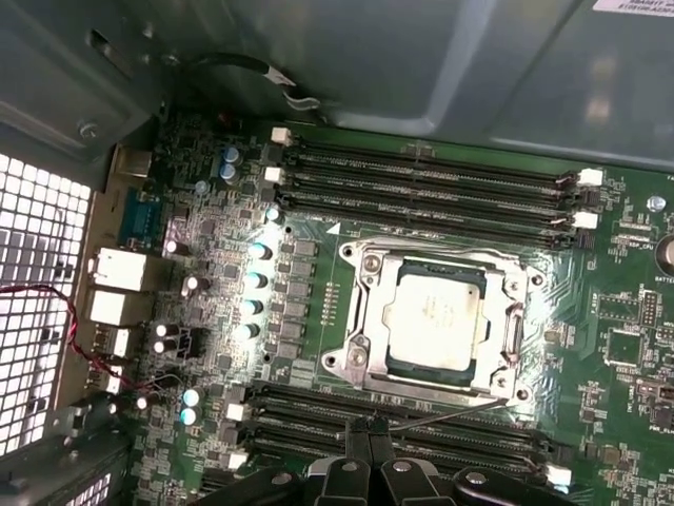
[INFO] distance from camera to the point at [76, 482]: 0.177 m
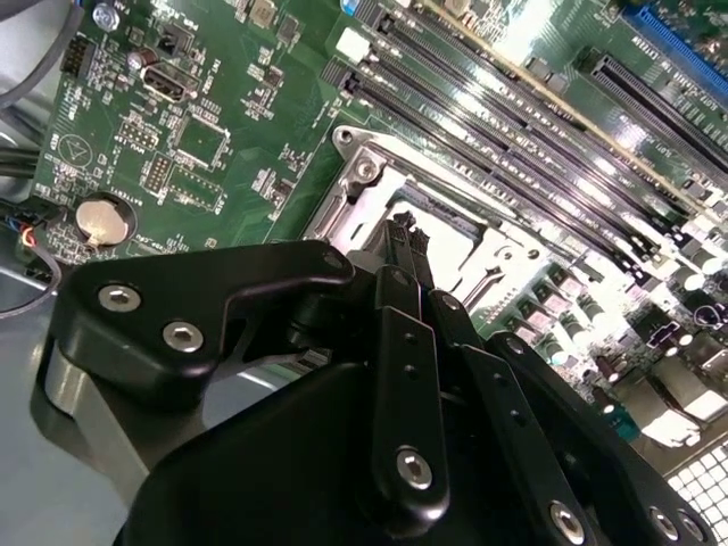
[INFO] distance from camera to the point at [302, 497]: 0.062 m
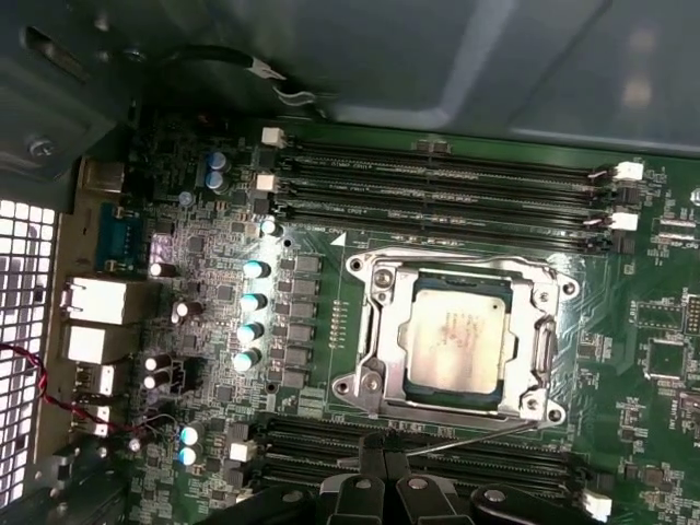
[INFO] distance from camera to the point at [687, 328]: 0.187 m
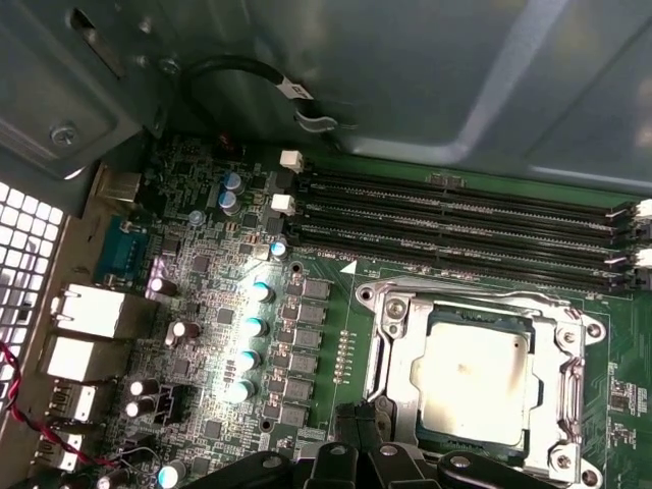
[INFO] distance from camera to the cpu cover at [396, 319]: 0.165 m
